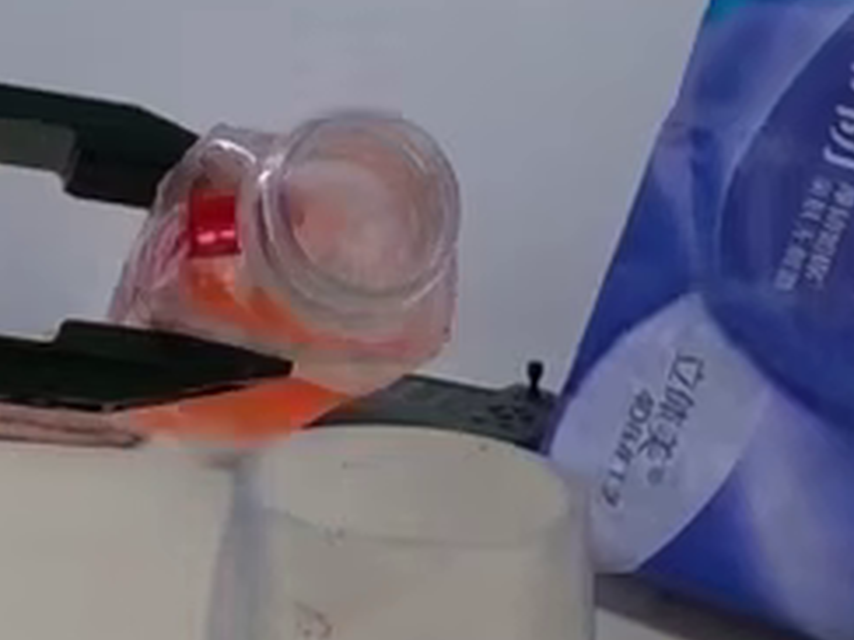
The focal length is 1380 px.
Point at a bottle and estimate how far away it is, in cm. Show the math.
Pixel: (302, 246)
Endpoints: (124, 278), (453, 278)
Size in pixels = 453 - 124 = 329 px
Physical size ≈ 7.3 cm
Distance = focal length × physical size / size in pixels = 1380 × 7.3 / 329 = 30.6 cm
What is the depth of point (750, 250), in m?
0.583
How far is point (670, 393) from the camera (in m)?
0.588
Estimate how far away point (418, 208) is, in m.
0.288
